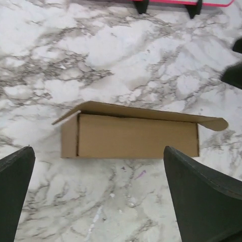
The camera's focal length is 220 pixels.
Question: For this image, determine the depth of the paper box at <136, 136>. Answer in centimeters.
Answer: 28 centimeters.

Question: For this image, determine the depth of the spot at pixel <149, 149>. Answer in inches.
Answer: 11 inches.

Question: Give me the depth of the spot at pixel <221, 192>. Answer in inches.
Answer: 3 inches.

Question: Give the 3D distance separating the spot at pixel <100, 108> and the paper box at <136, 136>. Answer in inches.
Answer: 3 inches.

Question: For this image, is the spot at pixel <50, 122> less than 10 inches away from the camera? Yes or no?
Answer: No.

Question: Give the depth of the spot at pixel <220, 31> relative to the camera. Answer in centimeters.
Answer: 57 centimeters.

